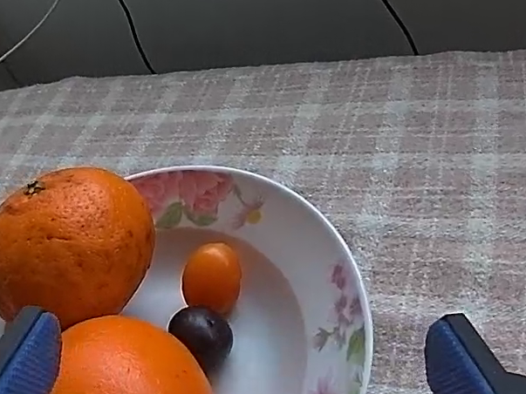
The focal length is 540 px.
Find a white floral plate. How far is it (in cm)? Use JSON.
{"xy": [290, 388], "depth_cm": 17.2}
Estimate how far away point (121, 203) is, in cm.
18.8
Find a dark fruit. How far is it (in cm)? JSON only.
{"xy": [202, 329], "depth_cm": 18.8}
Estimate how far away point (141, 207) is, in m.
0.20
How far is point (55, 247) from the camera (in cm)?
17.0
